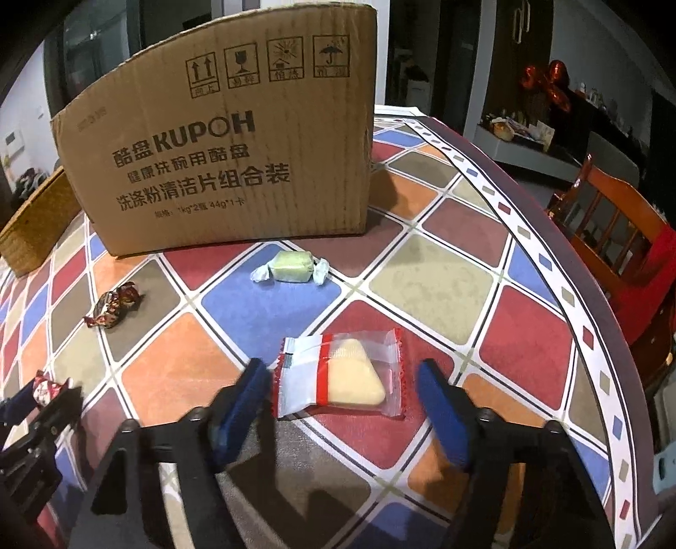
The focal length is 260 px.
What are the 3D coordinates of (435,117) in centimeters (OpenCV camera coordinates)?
(114.6, -213.1, 253.9)

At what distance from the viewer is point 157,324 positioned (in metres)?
0.13

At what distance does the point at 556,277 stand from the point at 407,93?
338.9 centimetres

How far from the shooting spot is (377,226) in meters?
0.19

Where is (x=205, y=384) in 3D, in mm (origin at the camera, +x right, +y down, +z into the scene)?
(-69, 47, 113)

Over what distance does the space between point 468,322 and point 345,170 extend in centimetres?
11.0

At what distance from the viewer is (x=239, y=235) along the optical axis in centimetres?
16.8

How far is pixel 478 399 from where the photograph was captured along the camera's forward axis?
0.11 meters

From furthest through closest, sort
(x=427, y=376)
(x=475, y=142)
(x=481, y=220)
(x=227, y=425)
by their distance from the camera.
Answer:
(x=475, y=142) → (x=481, y=220) → (x=427, y=376) → (x=227, y=425)

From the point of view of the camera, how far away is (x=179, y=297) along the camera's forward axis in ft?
0.48

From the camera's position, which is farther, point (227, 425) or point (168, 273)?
point (168, 273)

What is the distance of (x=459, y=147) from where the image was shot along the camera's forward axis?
31.3 centimetres

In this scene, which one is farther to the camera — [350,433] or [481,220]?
[481,220]

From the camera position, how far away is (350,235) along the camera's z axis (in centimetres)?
18.0

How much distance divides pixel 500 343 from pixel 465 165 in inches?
9.44

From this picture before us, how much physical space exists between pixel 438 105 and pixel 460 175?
3.19 metres

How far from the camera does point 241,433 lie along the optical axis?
74 millimetres
